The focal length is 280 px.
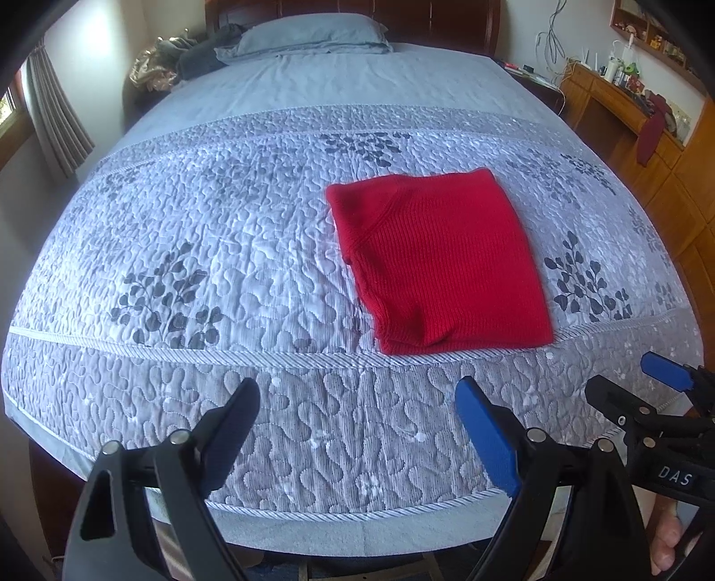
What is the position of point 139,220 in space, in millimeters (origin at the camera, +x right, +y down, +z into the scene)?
(-411, -161, 384)

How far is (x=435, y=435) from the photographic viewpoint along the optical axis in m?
0.238

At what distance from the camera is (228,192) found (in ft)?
1.377

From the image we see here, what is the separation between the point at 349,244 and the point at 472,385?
0.742ft

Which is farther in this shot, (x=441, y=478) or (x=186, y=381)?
(x=186, y=381)

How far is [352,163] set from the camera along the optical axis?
1.520 ft

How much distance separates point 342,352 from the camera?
0.924ft

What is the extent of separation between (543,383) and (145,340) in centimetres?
48.0

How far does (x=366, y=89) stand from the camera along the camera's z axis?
64.5 cm

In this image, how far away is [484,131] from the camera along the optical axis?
521 mm

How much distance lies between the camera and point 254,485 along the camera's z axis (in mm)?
212

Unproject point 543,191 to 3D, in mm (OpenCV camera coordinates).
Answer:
(359, -219, 410)

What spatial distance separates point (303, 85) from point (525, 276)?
34.21 inches

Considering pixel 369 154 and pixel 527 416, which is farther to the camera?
pixel 369 154

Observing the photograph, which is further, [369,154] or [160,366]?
[369,154]

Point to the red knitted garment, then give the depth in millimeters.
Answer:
(442, 264), 301 millimeters

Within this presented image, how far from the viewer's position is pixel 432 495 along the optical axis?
0.697 feet

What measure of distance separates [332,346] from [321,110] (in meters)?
0.615
